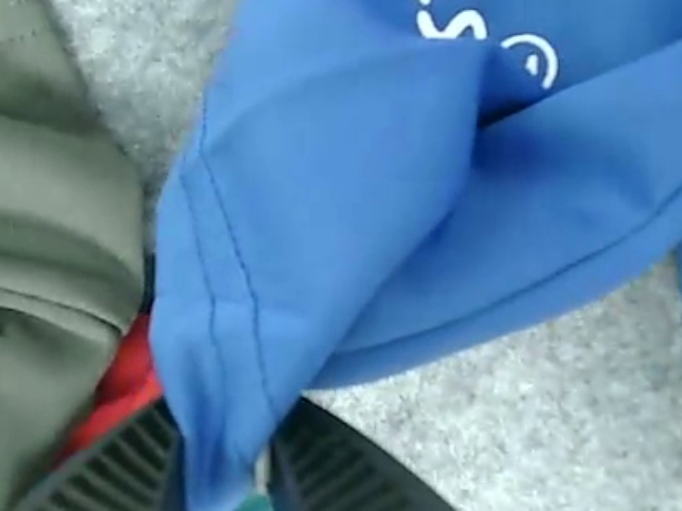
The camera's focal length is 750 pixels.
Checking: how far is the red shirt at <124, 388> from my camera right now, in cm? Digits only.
14.2
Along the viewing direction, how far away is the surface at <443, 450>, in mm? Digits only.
186
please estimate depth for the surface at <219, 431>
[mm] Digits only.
117
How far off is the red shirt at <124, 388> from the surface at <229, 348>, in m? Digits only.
0.038
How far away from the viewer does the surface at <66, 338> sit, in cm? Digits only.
13.2
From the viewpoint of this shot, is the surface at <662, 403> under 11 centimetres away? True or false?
False.
